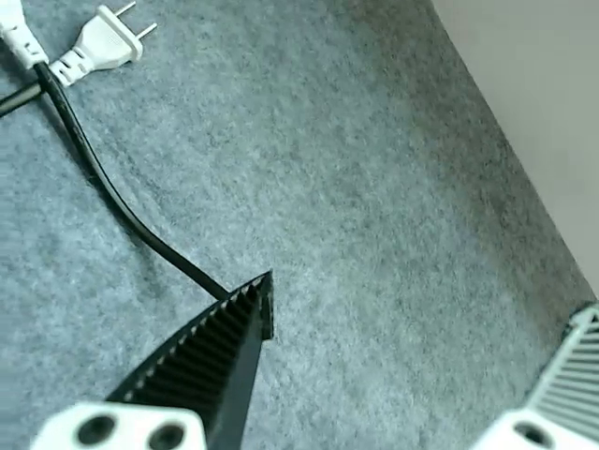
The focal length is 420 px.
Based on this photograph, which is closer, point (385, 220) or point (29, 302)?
point (29, 302)

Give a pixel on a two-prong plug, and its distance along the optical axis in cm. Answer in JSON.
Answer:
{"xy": [104, 42], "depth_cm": 18.1}

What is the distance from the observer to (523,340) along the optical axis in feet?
1.048

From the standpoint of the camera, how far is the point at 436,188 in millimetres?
303

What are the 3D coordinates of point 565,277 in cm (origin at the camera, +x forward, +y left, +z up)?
(38.0, -23.8, -4.6)

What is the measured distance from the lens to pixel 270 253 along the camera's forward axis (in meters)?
0.212

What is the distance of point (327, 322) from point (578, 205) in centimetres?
28.2

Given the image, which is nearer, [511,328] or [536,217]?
[511,328]

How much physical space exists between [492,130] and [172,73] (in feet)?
0.922

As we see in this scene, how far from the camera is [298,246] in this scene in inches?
8.76

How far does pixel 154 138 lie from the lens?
0.192m

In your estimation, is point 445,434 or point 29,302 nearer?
point 29,302

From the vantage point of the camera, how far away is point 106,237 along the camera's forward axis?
171 millimetres

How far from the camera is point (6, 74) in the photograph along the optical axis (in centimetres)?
16.5

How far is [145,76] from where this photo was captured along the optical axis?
197 mm

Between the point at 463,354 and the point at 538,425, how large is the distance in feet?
0.714

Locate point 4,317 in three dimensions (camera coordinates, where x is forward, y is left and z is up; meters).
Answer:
(0.147, 0.103, -0.032)

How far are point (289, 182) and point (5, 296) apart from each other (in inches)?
5.35
